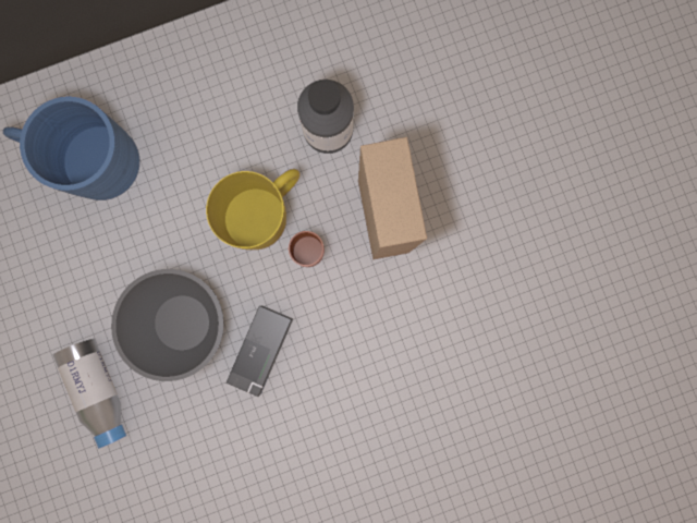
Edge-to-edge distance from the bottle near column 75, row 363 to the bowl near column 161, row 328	37 millimetres
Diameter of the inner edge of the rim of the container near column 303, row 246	34 millimetres
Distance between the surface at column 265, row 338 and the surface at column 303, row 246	108 millimetres
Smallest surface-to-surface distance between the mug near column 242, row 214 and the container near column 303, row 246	13 millimetres
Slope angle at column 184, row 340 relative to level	0°
